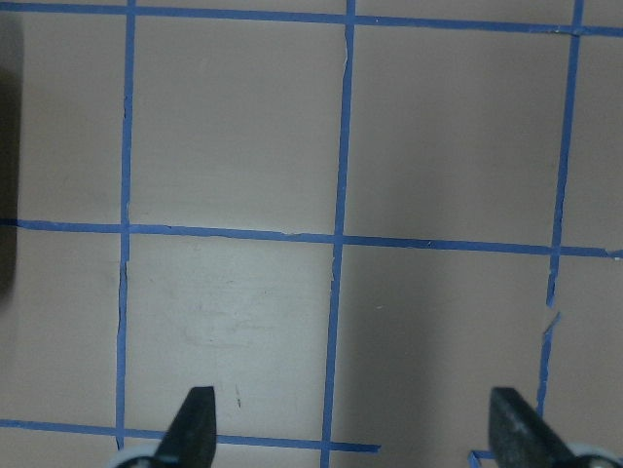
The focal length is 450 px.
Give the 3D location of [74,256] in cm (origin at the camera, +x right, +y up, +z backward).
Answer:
(-27.0, -2.4, -50.9)

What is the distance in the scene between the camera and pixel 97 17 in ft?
1.61

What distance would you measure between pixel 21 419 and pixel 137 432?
0.450ft

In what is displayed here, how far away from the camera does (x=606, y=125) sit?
489 millimetres

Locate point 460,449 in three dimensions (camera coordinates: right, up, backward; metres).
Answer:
(0.168, -0.245, -0.517)

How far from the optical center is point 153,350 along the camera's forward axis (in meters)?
0.52

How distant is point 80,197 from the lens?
1.655 ft

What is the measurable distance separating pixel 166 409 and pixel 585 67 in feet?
1.97

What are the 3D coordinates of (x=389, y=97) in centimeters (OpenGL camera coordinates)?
(8.2, 15.1, -49.1)

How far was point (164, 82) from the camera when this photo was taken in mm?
494

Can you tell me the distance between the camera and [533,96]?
48.9 cm

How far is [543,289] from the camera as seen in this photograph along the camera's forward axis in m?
0.50

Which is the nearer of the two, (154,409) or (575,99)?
(575,99)

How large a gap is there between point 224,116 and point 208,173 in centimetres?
6.4

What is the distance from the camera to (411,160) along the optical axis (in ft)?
1.63

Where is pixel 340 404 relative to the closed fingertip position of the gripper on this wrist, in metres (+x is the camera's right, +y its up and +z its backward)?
(0.017, -0.134, -0.355)

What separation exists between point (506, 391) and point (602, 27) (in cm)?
50.3

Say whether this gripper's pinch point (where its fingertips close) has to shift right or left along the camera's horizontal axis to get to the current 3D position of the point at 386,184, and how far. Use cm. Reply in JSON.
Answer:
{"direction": "right", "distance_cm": 6.8}

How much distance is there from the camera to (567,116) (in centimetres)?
48.9

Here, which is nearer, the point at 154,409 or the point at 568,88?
the point at 568,88

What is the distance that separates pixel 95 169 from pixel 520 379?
53.2 centimetres

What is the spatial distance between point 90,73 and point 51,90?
1.87 inches

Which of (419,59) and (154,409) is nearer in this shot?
(419,59)

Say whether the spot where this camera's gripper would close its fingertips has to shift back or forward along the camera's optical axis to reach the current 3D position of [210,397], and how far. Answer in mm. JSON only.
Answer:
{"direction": "back", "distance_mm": 19}

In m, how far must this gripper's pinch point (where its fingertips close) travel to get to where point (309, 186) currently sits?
0.36
